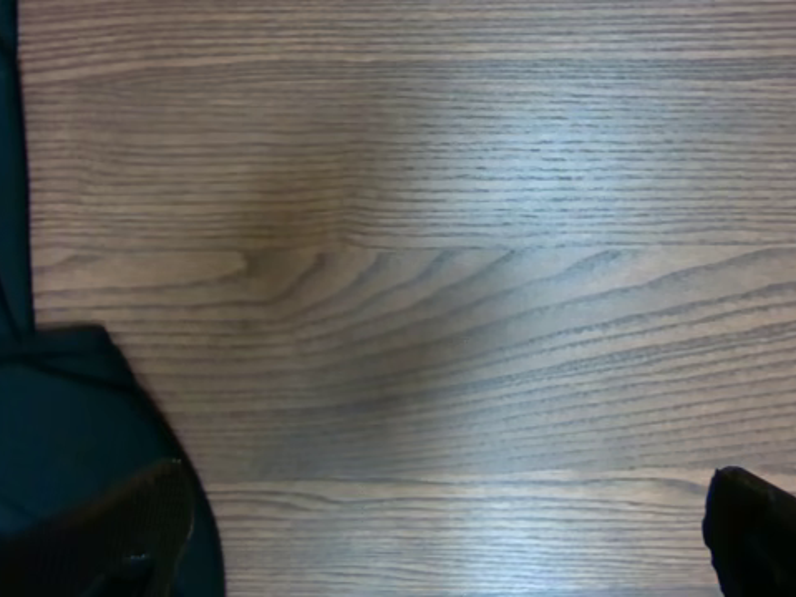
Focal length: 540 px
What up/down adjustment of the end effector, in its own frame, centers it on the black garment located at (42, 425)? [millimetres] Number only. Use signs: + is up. -100
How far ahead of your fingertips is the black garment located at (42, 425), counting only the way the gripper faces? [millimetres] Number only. 139
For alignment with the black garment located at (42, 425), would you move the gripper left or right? left
